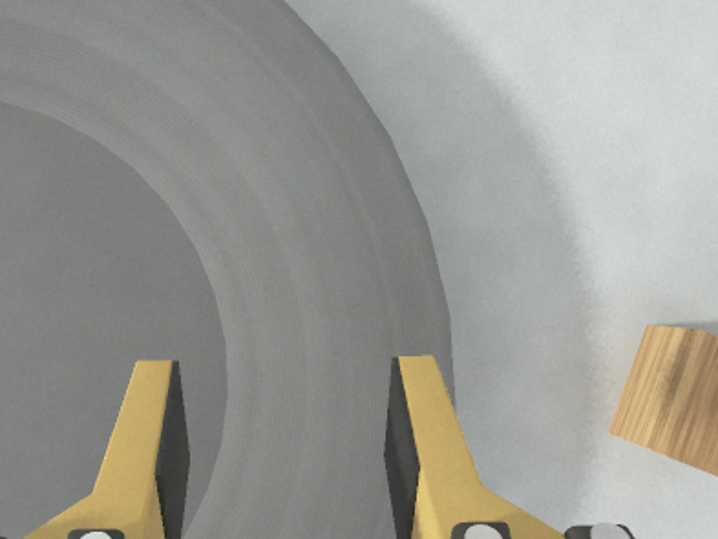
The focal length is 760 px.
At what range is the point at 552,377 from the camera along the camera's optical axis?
0.723 feet

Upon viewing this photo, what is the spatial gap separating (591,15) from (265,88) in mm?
99

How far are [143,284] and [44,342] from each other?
0.100 ft

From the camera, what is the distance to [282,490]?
7.87 inches

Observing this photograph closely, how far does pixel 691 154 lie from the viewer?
0.747ft

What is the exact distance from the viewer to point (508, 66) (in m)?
0.221

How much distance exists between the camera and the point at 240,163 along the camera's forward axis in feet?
0.654

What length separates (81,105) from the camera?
19.9 centimetres

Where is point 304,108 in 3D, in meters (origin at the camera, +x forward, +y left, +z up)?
(0.194, 0.014, 0.041)

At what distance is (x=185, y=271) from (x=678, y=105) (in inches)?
5.83

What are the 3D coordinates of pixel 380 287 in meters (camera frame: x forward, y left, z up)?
(0.196, -0.005, -0.005)

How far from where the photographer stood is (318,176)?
196mm

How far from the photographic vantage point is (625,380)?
22.3 cm
